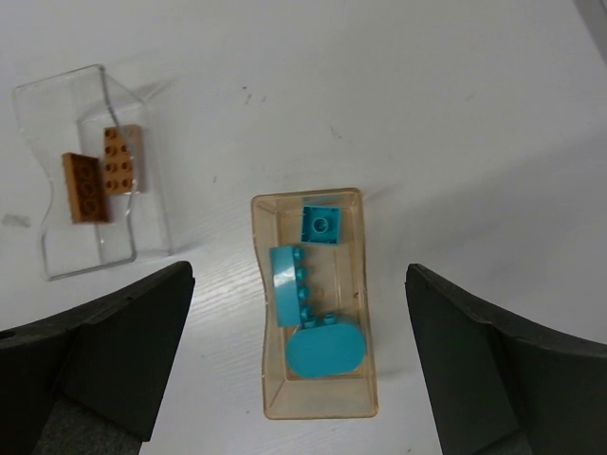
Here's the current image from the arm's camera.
Work out how far the orange-brown lego at column 82, row 174 is from the camera's viewpoint. A rough figure will do. around 336 mm
Do you know how wide the orange-brown lego at column 82, row 174 is? A rough figure will do. around 31 mm
Length of the orange-brown lego at column 82, row 174? A rough figure will do. around 63 mm
